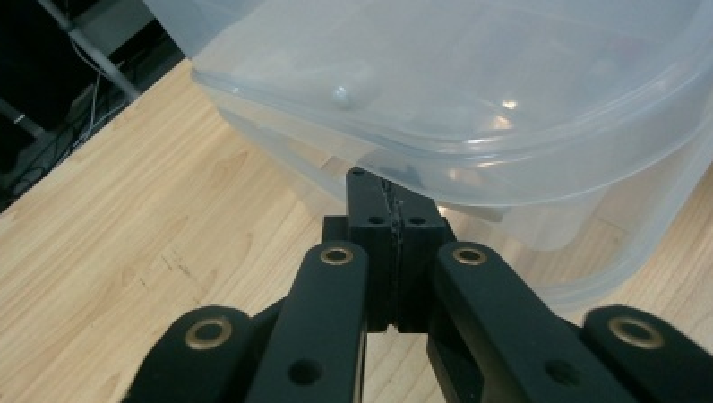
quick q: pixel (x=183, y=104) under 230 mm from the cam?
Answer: No.
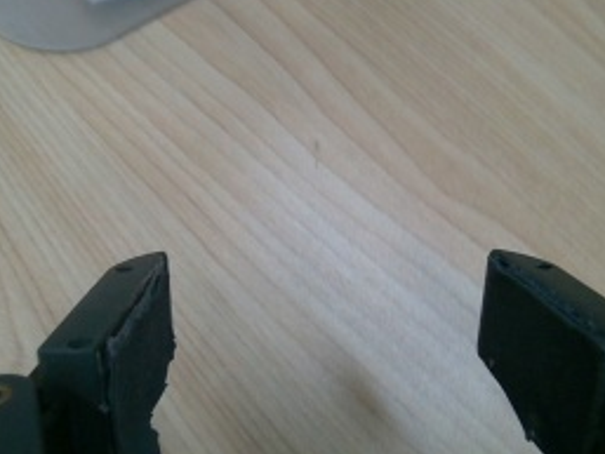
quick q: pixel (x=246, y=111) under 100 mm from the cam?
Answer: No.
